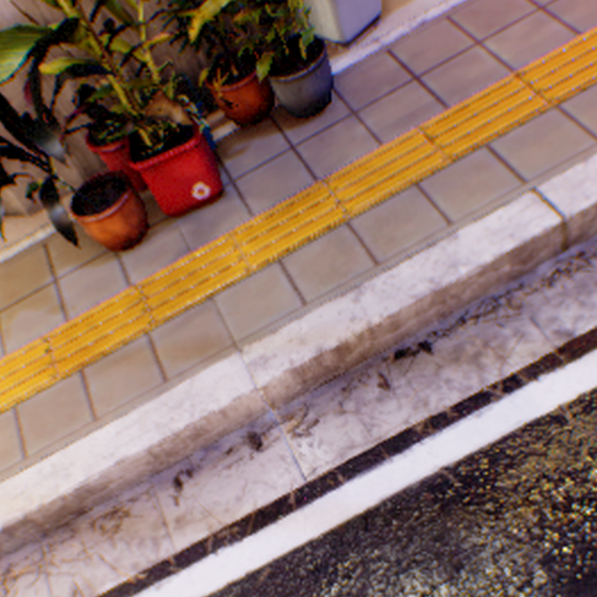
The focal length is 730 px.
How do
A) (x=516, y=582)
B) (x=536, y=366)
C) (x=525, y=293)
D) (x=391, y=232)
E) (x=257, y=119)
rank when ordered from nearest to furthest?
(x=516, y=582)
(x=536, y=366)
(x=525, y=293)
(x=391, y=232)
(x=257, y=119)

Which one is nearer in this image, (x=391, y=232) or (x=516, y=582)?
(x=516, y=582)

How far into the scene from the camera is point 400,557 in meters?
2.45

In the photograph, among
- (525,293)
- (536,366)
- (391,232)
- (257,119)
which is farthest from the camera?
(257,119)

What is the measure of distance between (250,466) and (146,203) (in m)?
1.68

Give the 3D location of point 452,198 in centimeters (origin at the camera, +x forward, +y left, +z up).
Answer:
(326, -66, 39)

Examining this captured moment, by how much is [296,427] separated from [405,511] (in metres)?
0.61

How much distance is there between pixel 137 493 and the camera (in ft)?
9.78

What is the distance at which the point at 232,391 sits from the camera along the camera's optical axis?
9.62 ft

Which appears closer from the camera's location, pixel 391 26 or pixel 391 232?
pixel 391 232

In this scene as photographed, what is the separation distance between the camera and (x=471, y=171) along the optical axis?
3.33 m

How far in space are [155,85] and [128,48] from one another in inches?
6.8

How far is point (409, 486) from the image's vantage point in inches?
103

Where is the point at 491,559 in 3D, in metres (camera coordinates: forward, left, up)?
(2.34, -0.66, -0.89)

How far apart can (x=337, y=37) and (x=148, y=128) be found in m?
1.20

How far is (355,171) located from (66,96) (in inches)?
60.1

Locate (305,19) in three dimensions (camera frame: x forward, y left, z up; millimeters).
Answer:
(3882, -37, 1290)

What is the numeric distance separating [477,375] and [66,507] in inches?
69.3

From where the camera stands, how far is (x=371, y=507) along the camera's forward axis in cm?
262

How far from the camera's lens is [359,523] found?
259cm

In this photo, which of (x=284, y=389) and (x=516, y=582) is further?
(x=284, y=389)

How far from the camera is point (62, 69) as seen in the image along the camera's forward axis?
11.1ft

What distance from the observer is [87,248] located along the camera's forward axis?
153 inches
